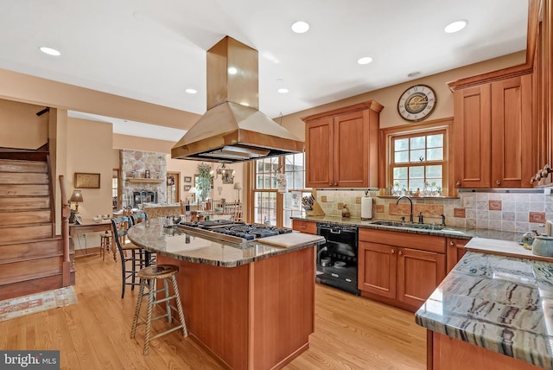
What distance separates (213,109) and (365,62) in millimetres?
1789

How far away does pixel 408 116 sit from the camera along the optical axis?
3377 mm

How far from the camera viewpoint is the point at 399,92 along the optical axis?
3469 millimetres

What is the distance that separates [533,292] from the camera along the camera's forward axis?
1.12 m

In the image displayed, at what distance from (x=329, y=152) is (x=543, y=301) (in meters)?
2.96

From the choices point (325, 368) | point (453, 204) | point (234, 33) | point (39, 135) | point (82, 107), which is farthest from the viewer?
point (39, 135)

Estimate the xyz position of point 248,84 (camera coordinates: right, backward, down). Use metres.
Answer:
(-0.29, -2.63, -1.03)

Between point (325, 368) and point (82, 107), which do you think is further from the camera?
point (82, 107)

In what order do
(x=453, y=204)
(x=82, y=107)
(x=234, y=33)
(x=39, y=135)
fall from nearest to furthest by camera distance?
(x=234, y=33)
(x=453, y=204)
(x=82, y=107)
(x=39, y=135)

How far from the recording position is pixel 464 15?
2104mm

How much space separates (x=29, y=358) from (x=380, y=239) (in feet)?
11.2

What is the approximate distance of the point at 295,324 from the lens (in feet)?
6.88

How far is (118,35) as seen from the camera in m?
2.43

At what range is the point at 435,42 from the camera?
250cm

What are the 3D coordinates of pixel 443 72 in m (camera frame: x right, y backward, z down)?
(2.02, -3.10, -1.36)

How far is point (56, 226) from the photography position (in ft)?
13.0

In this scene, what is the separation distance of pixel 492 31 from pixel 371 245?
2.38 m

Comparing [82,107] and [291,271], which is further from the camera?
[82,107]

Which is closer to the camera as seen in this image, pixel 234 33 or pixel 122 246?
pixel 234 33

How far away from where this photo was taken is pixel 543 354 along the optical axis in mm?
671

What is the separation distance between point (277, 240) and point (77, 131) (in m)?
5.65

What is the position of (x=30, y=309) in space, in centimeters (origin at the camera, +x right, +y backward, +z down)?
(-280, -292, 141)

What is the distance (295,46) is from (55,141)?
4228mm
